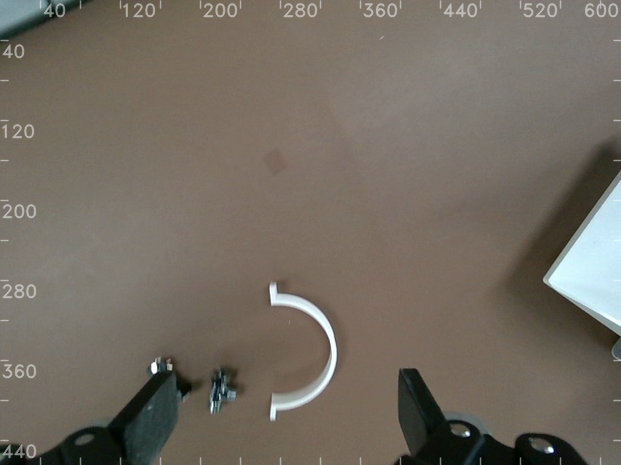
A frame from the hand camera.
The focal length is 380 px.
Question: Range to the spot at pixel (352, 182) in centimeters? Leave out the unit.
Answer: 51.5

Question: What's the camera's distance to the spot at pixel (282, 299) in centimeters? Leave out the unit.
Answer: 52.1

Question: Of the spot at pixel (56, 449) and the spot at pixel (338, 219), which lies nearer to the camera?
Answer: spot at pixel (56, 449)

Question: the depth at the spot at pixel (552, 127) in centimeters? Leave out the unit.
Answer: 51.3

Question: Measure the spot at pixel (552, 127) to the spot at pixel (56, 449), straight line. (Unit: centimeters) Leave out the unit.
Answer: 61.0

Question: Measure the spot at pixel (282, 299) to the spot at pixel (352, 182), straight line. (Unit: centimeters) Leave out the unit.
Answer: 18.8

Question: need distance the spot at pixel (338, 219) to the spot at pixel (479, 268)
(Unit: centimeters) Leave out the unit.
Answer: 21.6

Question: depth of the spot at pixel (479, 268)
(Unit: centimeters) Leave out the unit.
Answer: 53.6

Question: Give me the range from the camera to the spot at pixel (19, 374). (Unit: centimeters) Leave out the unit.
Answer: 53.4

